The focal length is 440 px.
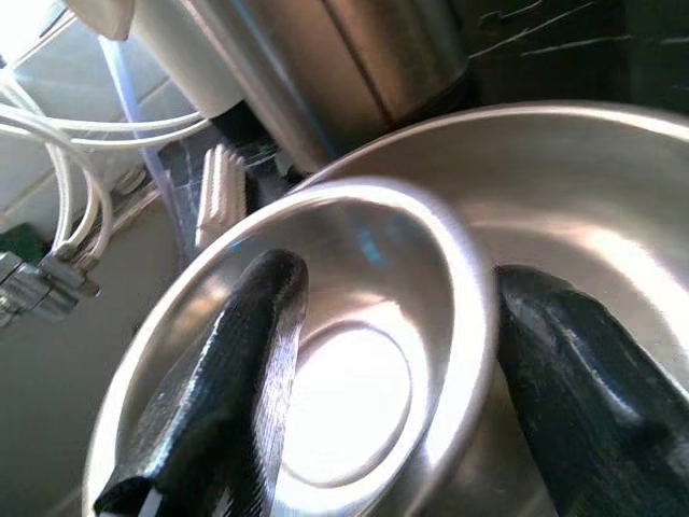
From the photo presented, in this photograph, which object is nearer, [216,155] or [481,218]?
[481,218]

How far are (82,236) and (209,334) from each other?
27.6cm

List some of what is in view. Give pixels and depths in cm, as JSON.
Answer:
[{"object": "small steel bowl", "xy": [355, 389], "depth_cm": 13.5}, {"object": "larger steel bowl", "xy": [603, 226], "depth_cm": 12.5}]

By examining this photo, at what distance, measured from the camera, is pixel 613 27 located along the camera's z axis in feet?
0.67

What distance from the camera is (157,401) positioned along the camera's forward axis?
0.199ft

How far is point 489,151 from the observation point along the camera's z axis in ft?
0.47

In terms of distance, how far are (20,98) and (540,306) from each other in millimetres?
441

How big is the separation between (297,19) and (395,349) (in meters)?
0.14

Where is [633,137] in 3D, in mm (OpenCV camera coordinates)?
(72, -31, 110)

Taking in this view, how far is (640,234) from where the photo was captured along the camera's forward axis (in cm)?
11.7

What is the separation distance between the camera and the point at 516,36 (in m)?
0.24

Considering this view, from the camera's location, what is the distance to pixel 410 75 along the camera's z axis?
0.21 metres

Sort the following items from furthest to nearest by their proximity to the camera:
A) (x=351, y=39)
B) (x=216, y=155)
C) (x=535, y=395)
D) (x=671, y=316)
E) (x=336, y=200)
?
(x=216, y=155) > (x=351, y=39) > (x=336, y=200) > (x=671, y=316) > (x=535, y=395)

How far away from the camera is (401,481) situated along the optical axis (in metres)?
0.07

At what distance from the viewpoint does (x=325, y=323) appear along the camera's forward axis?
0.15 m

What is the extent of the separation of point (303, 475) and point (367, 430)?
2.2 centimetres

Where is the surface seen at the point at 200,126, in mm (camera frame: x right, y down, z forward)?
(-124, -110, 355)

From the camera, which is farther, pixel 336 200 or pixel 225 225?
pixel 225 225
